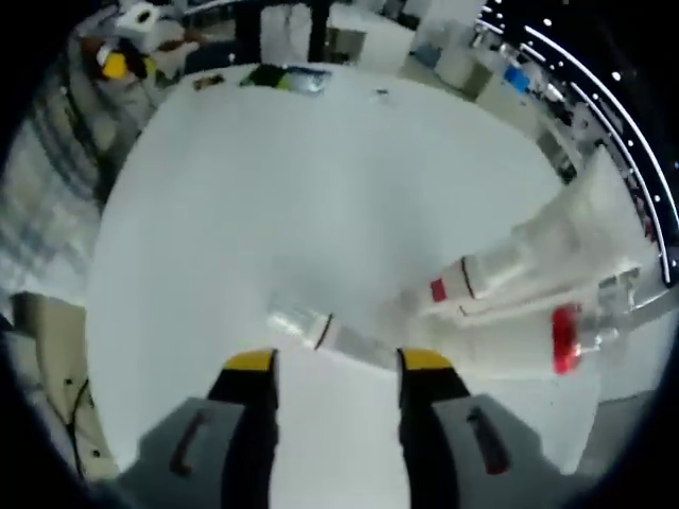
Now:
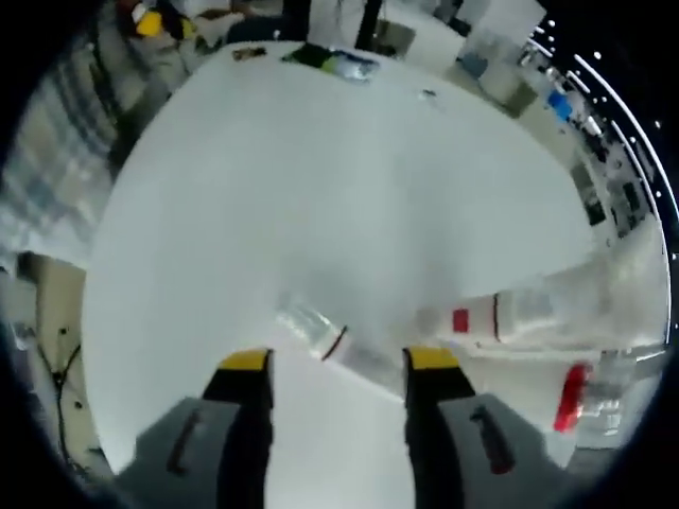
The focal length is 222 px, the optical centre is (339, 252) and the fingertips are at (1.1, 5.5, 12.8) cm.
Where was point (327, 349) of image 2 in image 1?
[318, 337]
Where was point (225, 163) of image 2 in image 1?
[200, 187]
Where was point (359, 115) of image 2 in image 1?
[317, 124]
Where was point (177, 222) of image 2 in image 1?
[164, 245]
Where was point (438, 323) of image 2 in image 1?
[419, 300]
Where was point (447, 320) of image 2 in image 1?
[426, 294]
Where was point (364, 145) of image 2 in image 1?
[325, 151]
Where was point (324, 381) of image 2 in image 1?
[319, 368]
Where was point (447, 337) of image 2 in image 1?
[430, 310]
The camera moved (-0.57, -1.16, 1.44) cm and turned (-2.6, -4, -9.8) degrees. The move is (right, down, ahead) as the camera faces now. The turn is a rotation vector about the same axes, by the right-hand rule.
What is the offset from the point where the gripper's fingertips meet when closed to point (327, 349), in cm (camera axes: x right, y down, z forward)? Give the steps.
Match in image 1: (318, 337)
Lens distortion: too large to triangulate
Depth by eye: about 12.3 cm
Right of the camera: about -0.7 cm
Down from the camera: about 5.8 cm
Offset = (right, down, depth) - fingertips = (-0.7, 5.8, 12.3) - (1.1, 5.5, 12.8) = (-1.8, 0.3, -0.5) cm
Between the fingers? yes
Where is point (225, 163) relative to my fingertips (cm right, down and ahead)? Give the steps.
Match in image 1: (200, 187)
Lens distortion: too large to triangulate
Depth by eye: about 17.8 cm
Right of the camera: about -10.7 cm
Down from the camera: about -8.3 cm
Offset = (right, down, depth) - fingertips = (-10.7, -8.3, 17.8) - (1.1, 5.5, 12.8) = (-11.8, -13.8, 5.0) cm
Between the fingers? no
